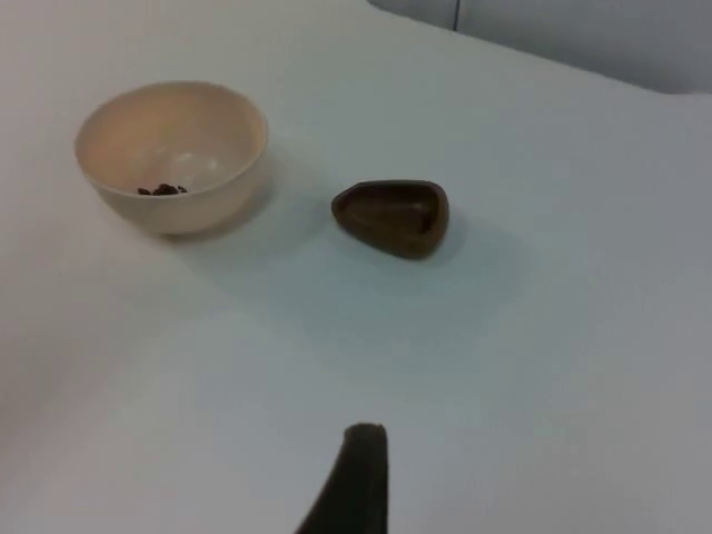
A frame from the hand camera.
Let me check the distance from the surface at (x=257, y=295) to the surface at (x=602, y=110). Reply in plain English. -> Measured in 3D, the distance from the surface at (x=257, y=295) to the surface at (x=602, y=110) is 40.0 cm.
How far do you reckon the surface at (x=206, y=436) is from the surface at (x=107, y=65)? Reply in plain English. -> The distance separating the surface at (x=206, y=436) and the surface at (x=107, y=65) is roughly 46.2 cm.
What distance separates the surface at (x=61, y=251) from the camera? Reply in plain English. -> The surface at (x=61, y=251) is at a depth of 53.4 cm.
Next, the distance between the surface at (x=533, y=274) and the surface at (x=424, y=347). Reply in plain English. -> The 3D distance between the surface at (x=533, y=274) and the surface at (x=424, y=347) comes to 11.4 cm.
